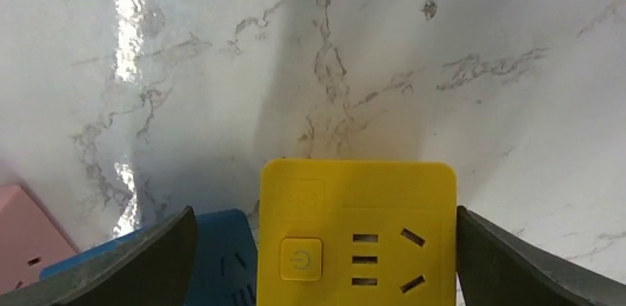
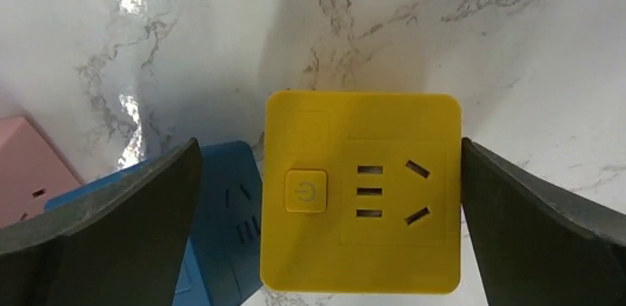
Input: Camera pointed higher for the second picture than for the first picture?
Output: No
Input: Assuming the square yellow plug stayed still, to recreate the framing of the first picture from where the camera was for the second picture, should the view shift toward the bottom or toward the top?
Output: Toward the top
